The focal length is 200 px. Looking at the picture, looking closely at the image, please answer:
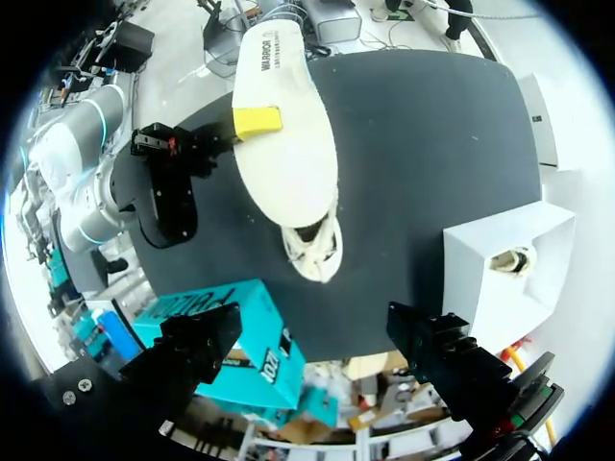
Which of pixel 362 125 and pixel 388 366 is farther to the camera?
pixel 388 366

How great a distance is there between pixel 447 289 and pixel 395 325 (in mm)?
373

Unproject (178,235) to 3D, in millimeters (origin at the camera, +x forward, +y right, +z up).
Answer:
(155, -123, 1)

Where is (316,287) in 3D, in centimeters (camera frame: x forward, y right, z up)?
(40.7, 0.6, -10.4)

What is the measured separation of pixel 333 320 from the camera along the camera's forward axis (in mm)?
431

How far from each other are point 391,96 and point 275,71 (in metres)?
0.243

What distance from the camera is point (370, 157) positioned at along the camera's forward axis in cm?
32.0

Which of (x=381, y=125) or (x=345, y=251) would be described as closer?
(x=381, y=125)

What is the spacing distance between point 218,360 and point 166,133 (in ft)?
0.542

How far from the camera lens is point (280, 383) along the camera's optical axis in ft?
1.080

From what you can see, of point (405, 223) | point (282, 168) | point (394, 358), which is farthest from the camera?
point (394, 358)

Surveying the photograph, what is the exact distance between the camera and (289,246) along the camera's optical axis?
313 mm

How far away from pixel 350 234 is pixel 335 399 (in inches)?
64.58

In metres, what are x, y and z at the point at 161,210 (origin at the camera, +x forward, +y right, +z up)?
(0.133, -0.126, 0.021)

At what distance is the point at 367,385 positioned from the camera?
125.0cm

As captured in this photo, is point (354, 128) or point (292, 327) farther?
point (292, 327)

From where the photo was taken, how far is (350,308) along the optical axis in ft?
1.366

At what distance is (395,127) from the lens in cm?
29.7

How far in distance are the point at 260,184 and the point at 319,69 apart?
11.44 inches

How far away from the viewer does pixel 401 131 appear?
0.298m

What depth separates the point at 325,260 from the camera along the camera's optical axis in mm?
322

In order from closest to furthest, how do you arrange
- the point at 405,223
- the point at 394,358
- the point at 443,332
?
the point at 443,332 < the point at 405,223 < the point at 394,358

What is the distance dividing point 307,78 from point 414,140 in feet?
0.814
